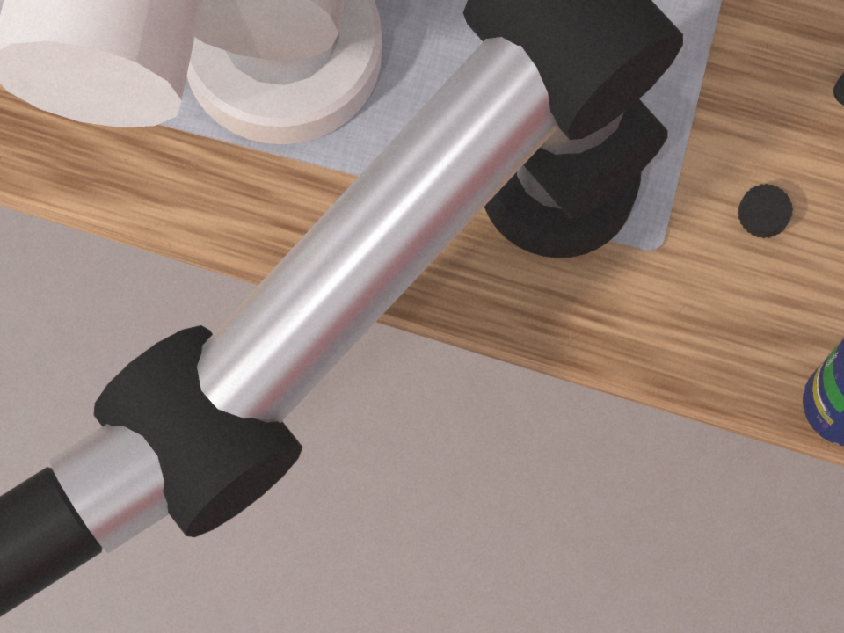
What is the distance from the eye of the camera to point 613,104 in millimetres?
842

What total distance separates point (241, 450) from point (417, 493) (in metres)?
1.000

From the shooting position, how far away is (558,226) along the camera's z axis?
1.027 meters

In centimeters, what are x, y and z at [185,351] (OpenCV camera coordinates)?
(-11.7, 1.7, 86.1)

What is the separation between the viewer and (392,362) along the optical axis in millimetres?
1873

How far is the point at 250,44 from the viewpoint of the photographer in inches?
38.09

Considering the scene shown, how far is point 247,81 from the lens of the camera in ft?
3.449

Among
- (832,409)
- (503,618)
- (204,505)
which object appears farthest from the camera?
(503,618)

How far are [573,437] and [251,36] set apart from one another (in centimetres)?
97.3

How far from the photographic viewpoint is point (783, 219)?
106.0 cm

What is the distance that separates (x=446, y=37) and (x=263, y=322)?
326 millimetres

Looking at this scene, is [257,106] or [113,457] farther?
[257,106]

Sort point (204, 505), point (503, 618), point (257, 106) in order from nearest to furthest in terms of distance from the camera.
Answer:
point (204, 505) → point (257, 106) → point (503, 618)

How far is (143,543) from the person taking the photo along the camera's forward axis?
1809 millimetres

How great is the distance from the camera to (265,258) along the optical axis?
1.057m

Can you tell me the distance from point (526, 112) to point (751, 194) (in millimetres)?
287

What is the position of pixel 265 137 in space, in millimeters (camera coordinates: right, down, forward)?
(-96, -110, 1064)

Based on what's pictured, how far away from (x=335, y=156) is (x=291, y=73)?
0.064 metres

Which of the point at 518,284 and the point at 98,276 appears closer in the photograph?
the point at 518,284

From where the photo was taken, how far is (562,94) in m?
0.813

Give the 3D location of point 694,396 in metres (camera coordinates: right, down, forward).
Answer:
(0.163, 0.048, 1.037)

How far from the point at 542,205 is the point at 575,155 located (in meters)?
0.092

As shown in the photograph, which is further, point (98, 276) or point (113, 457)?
point (98, 276)
